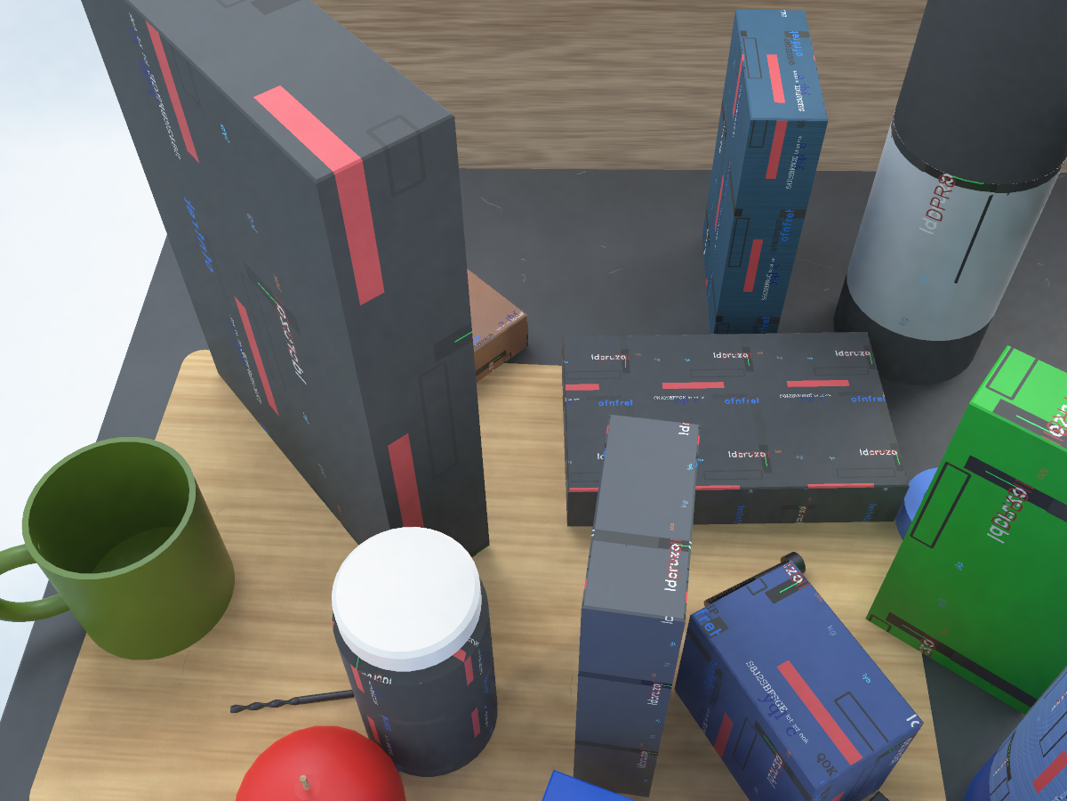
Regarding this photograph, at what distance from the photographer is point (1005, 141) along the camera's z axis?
1.693 ft

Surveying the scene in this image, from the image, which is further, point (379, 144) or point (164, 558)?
point (164, 558)

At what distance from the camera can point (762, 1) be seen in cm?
86.6

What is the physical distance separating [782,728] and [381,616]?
0.17 m

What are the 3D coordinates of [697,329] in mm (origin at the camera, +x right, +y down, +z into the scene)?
(103, -45, 687)

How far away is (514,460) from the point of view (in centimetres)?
62.4

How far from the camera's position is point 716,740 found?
1.674ft

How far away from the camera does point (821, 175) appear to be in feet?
2.55

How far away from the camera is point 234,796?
50.6cm

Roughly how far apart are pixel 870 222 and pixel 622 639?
329 millimetres

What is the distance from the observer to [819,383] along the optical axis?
2.007ft

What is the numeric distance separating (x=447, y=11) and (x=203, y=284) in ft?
1.36

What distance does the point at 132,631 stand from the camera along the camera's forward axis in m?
0.53

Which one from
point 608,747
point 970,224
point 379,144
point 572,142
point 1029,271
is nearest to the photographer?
point 379,144

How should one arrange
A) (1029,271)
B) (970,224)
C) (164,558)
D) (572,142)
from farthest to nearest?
(572,142) → (1029,271) → (970,224) → (164,558)

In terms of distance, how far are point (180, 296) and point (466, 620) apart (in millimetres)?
384

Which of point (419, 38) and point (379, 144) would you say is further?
point (419, 38)

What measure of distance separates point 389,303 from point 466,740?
0.20 metres

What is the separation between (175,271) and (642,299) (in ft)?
1.02

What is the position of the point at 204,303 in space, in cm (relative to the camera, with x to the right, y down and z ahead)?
(-17.8, -5.2, 59.1)

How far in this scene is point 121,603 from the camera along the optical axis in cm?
50.5

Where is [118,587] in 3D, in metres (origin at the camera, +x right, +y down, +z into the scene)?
(-0.188, 0.085, 0.494)

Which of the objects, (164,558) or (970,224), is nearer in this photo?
(164,558)
